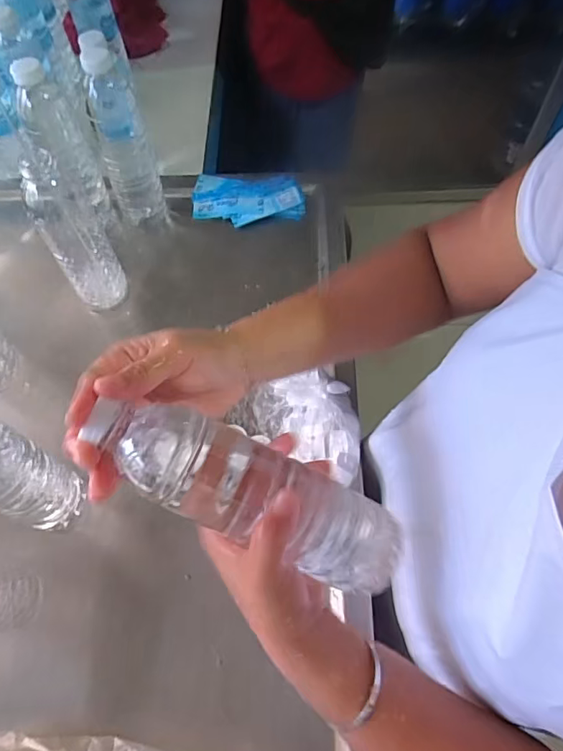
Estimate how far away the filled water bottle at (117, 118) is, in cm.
61.1
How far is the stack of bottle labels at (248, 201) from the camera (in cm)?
69.5
